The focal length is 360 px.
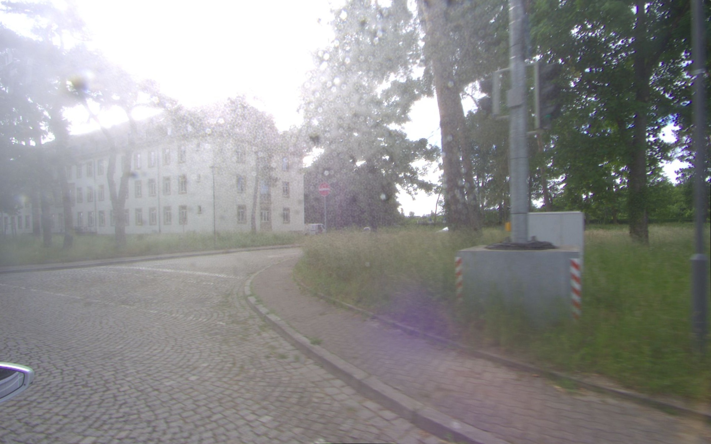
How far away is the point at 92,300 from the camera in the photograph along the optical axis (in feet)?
26.3

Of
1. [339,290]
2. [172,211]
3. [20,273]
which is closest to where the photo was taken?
[339,290]

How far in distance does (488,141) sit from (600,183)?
338 inches

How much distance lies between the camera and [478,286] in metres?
4.57

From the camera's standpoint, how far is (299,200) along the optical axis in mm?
54215

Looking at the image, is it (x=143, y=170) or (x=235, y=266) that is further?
(x=143, y=170)

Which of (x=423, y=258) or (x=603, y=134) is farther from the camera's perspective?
(x=603, y=134)

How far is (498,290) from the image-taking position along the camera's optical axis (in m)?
4.41

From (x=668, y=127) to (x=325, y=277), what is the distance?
1464cm

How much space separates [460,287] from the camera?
4.65m

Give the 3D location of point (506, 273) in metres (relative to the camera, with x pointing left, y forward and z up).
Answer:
(-1.85, 4.46, -0.53)

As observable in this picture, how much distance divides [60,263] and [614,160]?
83.2ft

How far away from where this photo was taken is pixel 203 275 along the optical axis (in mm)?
12389

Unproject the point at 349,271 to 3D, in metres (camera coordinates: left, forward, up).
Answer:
(0.15, 7.89, -0.89)

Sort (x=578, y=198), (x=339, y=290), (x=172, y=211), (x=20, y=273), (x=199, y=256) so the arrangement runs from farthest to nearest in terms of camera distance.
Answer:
1. (x=172, y=211)
2. (x=199, y=256)
3. (x=578, y=198)
4. (x=20, y=273)
5. (x=339, y=290)

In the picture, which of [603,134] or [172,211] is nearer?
[603,134]

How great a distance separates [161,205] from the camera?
149 ft

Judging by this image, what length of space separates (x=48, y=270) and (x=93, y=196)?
48329mm

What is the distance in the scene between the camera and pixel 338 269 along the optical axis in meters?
8.05

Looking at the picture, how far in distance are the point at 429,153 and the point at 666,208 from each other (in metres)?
86.2

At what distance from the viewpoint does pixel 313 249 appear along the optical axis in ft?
34.3

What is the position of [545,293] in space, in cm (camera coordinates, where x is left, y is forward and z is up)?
(-214, 410, -70)

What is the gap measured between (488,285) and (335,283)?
3.93m
